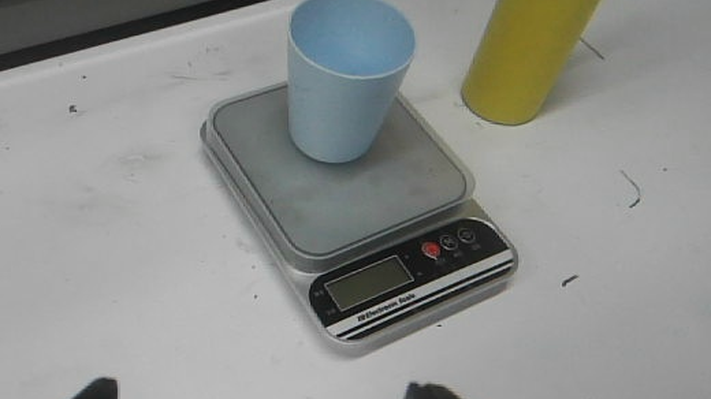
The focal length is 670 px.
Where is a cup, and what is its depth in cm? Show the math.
Location: (350, 38)
Opposite edges: (289, 77), (402, 77)
Span in the image = 402 - 289 = 113 px
True span ~ 6.6 cm
Depth = focal length * true span / span in the image = 670 * 6.6 / 113 = 39.1 cm
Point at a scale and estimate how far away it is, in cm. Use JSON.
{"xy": [384, 246], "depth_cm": 42.8}
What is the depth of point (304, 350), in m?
0.41
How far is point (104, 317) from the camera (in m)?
0.41
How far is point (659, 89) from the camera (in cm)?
57.4
